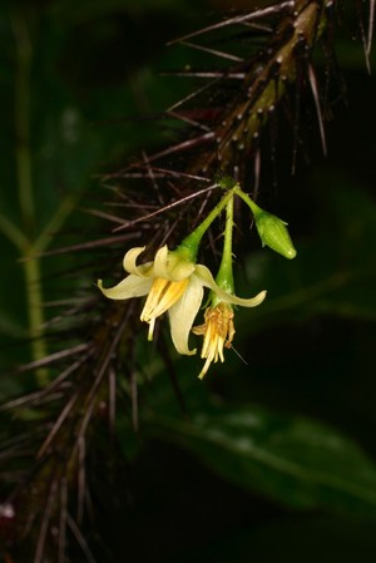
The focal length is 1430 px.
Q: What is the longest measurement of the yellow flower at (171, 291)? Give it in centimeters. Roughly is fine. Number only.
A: 2
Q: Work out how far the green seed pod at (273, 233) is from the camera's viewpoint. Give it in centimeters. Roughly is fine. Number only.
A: 19
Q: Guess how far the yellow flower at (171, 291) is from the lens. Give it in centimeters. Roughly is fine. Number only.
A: 19
